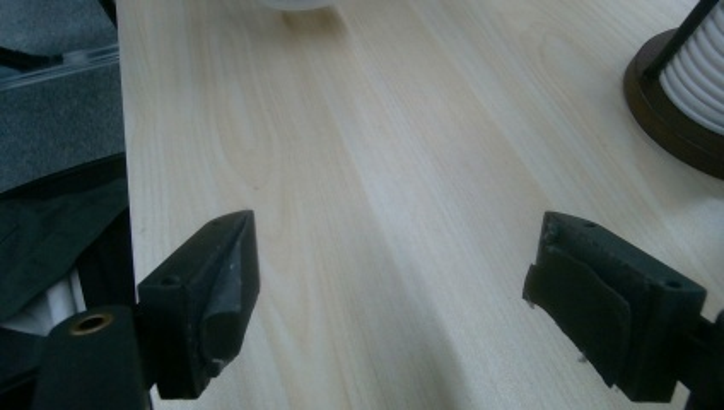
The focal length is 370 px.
> How much distance separates the camera from the spot at pixel (566,270)? I need it in inches. Answer in JSON.
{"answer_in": 3.2}
> How much distance separates the camera from the spot at pixel (516,274)? I need it in inches. Answer in JSON.
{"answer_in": 6.3}
> How much distance separates the camera from the spot at pixel (359,325)? I need it in inches. Answer in JSON.
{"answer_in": 5.9}
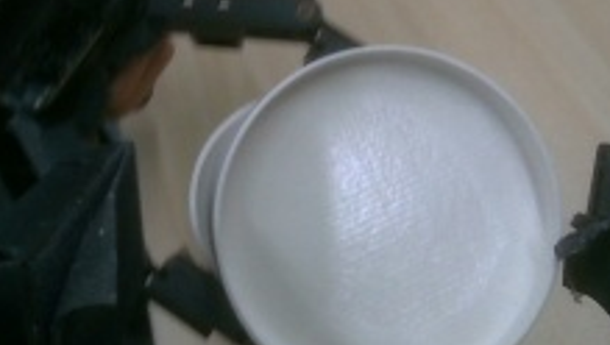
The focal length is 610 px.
> How much distance separates the camera from the spot at pixel (199,290)? I need it in inches. Answer in JSON.
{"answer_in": 6.5}
> How much distance separates the camera from the spot at pixel (243,82)? I need it in inches. Answer in JSON.
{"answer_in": 11.3}
> How much distance separates the camera from the spot at pixel (569,343)? I need it in inches. Answer in JSON.
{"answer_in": 7.9}
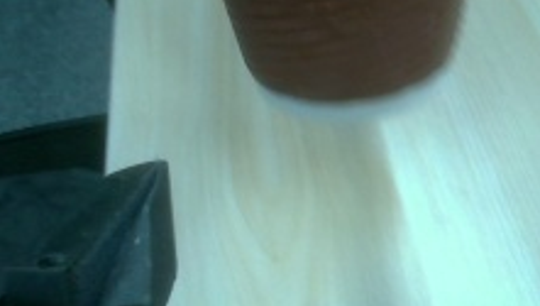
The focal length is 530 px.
> How much distance separates the camera from the spot at pixel (116,177)? I need it in inches. Answer in JSON.
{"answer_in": 3.6}
> How much distance separates the camera from the spot at pixel (372,297)? I need it in inches. Answer in JSON.
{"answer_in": 6.8}
> How much distance separates the camera from the spot at pixel (470,221)? I need it in inches. Answer in JSON.
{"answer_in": 7.2}
